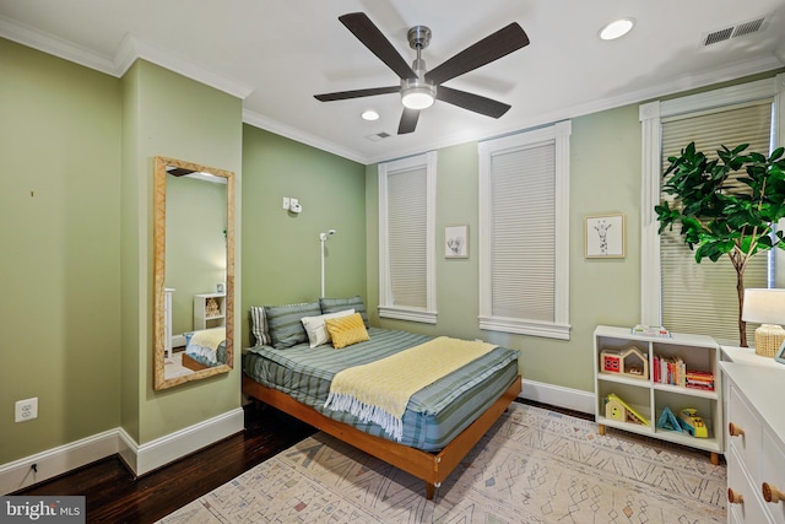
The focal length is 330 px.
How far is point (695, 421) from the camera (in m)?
2.49
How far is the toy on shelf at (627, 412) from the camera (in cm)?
270.1
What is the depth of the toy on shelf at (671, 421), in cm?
257.0
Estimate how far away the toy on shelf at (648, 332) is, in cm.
262.9
